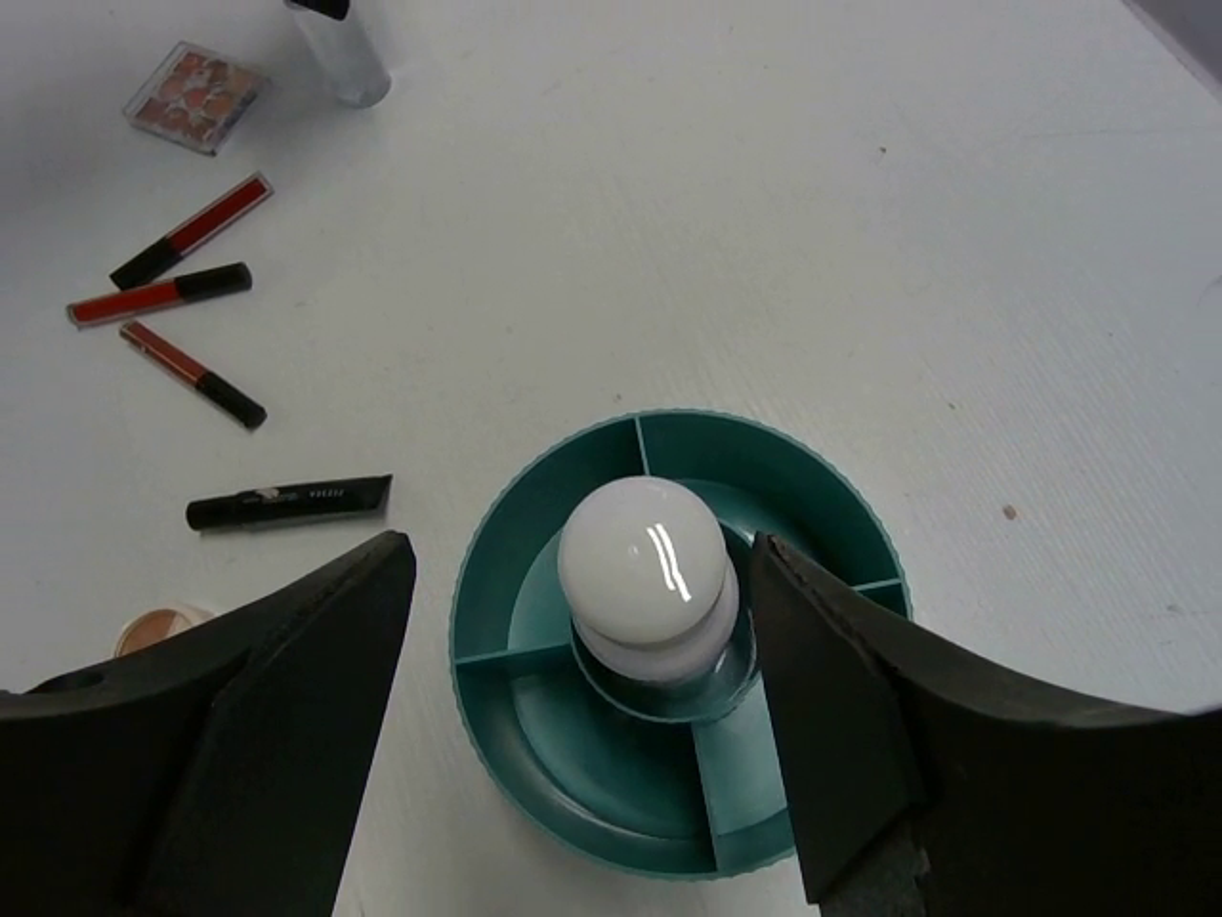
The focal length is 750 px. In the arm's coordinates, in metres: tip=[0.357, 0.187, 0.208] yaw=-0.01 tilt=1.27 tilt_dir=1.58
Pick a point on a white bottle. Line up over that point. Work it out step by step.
White bottle: at (650, 570)
Going straight down, the gripper lands at: (583, 560)
Gap right in the image ≈ 0.013 m
Gap up in the image ≈ -0.003 m
Image right, in the arm's axes = (cos(yaw), sin(yaw)) = (cos(-0.01), sin(-0.01)) = (1.000, -0.010)
Image up, in the arm's axes = (-sin(yaw), cos(yaw)) = (0.010, 1.000)
Move = gap right × image right + gap up × image up = 0.013 × (1.000, -0.010) + (-0.003) × (0.010, 1.000) = (0.013, -0.003) m
Goal = tip + move = (0.357, 0.187) + (0.013, -0.003) = (0.370, 0.184) m
Length of the move = √(0.013² + (-0.003)²) = 0.013 m
Lined up before moving (within 0.02 m)? 0.013 < 0.02, so yes
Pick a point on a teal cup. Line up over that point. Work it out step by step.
Teal cup: at (501, 711)
Going straight down, the gripper lands at: (583, 560)
Gap right in the image ≈ -0.046 m
Gap up in the image ≈ -0.021 m
Image right, in the arm's axes = (cos(yaw), sin(yaw)) = (cos(-0.01), sin(-0.01)) = (1.000, -0.010)
Image up, in the arm's axes = (-sin(yaw), cos(yaw)) = (0.010, 1.000)
Move = gap right × image right + gap up × image up = -0.046 × (1.000, -0.010) + (-0.021) × (0.010, 1.000) = (-0.046, -0.021) m
Goal = tip + move = (0.357, 0.187) + (-0.046, -0.021) = (0.311, 0.166) m
Length of the move = √((-0.046)² + (-0.021)²) = 0.051 m
Lined up before moving (within 0.02 m)? 0.051 ≥ 0.02, so no
